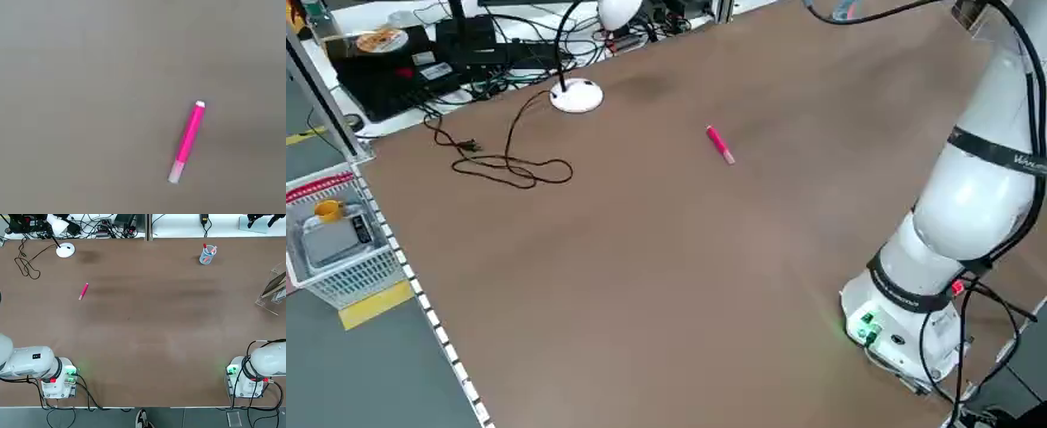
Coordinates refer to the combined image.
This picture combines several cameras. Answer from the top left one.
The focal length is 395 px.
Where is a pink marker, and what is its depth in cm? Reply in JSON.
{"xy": [187, 143], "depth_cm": 59.6}
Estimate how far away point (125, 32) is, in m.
0.57
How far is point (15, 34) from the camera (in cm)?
57.1
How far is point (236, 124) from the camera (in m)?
0.60
